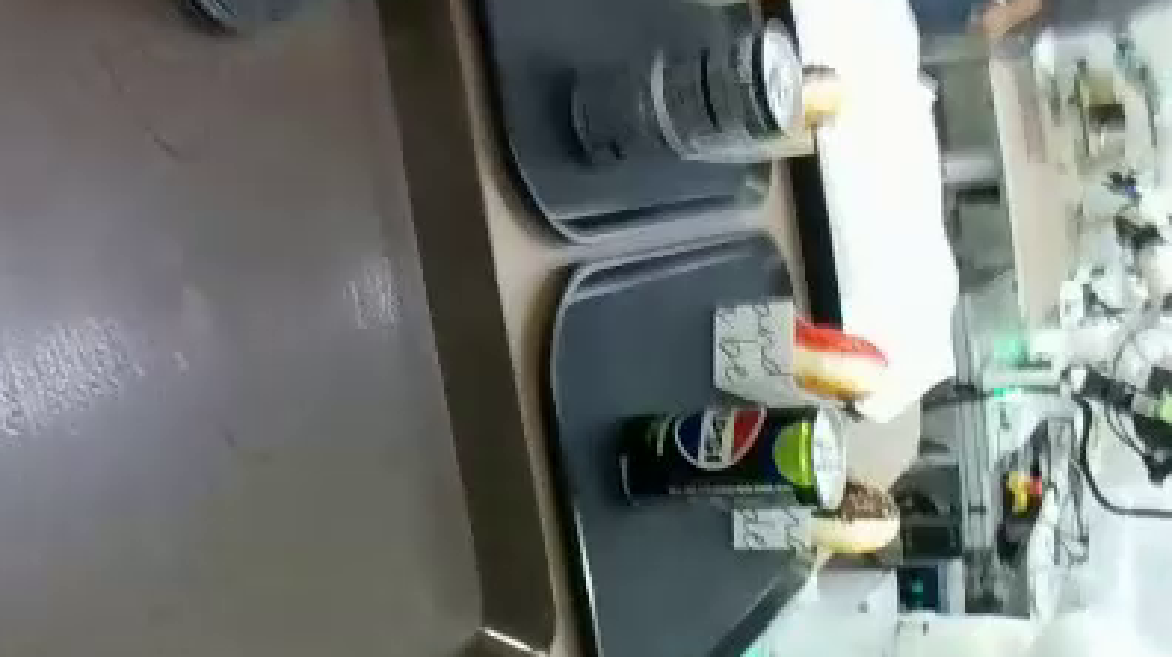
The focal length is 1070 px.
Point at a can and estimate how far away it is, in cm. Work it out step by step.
Location: (756, 454)
Opposite edges: (619, 451), (844, 459)
Apparent size = sqrt((844 - 619)**2 + (459 - 451)**2) = 225 px
Physical size ~ 11.9 cm
Distance = focal length * physical size / apparent size = 1070 * 11.9 / 225 = 56.6 cm
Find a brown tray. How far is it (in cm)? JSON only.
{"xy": [184, 489], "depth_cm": 33.3}
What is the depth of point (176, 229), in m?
0.330
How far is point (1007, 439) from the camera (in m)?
2.690
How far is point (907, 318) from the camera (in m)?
0.974
